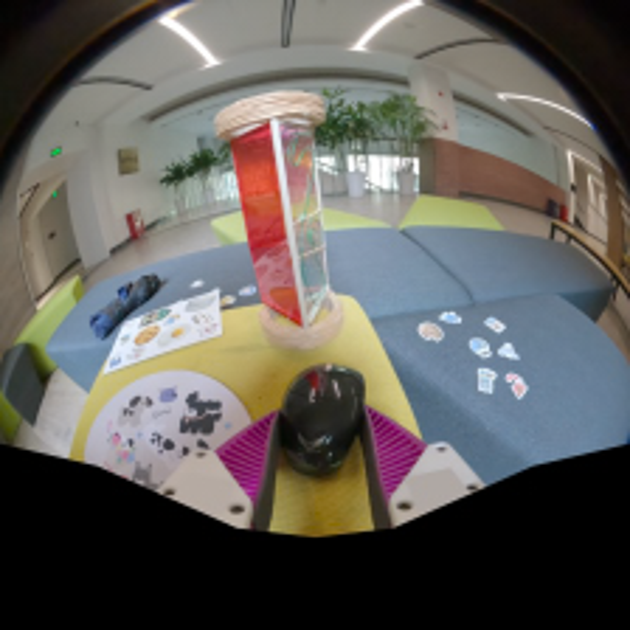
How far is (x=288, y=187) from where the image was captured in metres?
0.181

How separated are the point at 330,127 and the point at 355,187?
111.4cm

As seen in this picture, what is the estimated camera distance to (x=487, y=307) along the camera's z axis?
366 millimetres

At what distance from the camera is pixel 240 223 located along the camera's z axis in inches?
40.75

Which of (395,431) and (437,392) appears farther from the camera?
(437,392)

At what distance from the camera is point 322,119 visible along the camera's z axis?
171mm

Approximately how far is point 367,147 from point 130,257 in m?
4.466

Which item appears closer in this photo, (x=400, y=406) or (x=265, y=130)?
(x=265, y=130)

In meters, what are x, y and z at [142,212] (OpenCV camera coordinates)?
(-4.063, -2.388, 4.296)

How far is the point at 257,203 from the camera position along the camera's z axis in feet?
0.694

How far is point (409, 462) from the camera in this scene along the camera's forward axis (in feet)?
0.281

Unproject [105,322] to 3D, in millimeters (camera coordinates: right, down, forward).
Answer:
(-488, 18, 410)

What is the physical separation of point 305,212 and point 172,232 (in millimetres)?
4501

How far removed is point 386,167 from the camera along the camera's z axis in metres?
3.946

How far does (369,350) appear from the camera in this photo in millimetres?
269

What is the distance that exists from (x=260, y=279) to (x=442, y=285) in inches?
14.65

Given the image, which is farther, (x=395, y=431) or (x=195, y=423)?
(x=195, y=423)

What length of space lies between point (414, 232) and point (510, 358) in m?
0.584

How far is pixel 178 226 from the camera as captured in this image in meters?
4.046

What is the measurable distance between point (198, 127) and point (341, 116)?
4.021 meters

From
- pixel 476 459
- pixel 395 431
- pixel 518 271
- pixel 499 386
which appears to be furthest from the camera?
pixel 518 271

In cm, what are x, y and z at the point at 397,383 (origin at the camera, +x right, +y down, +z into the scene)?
(8.2, 6.9, 22.8)

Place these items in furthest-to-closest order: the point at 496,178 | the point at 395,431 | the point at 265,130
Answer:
the point at 496,178
the point at 265,130
the point at 395,431
